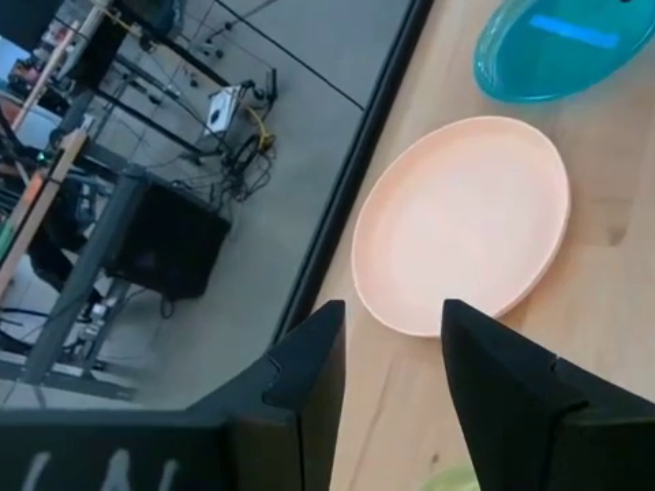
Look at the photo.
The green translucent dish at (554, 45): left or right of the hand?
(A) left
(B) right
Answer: (B) right
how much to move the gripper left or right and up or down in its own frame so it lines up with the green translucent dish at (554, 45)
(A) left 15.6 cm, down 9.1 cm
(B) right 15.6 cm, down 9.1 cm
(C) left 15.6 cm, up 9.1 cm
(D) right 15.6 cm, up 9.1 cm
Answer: (D) right 15.6 cm, up 9.1 cm
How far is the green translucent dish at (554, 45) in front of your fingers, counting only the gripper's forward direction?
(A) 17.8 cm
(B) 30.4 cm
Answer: (B) 30.4 cm
